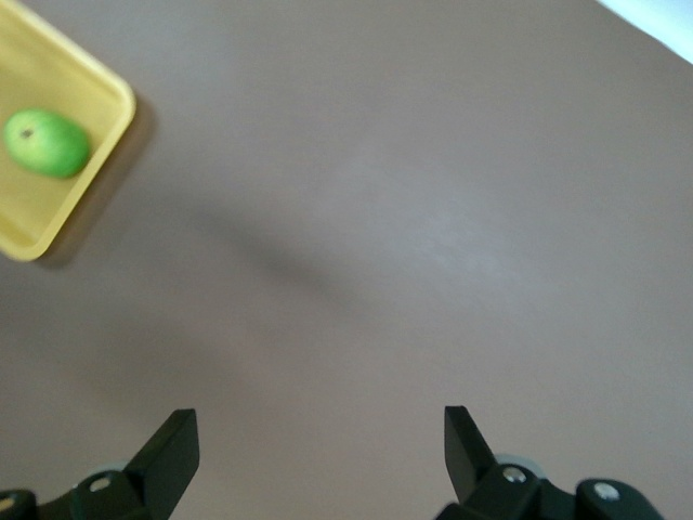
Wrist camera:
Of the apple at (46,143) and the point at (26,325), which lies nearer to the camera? apple at (46,143)
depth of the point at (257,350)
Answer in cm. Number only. 55
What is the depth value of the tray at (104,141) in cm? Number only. 51
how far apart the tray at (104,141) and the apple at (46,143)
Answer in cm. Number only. 6
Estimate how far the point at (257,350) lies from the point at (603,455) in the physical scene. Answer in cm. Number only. 46
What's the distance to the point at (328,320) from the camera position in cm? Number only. 54
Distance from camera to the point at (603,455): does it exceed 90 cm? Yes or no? no
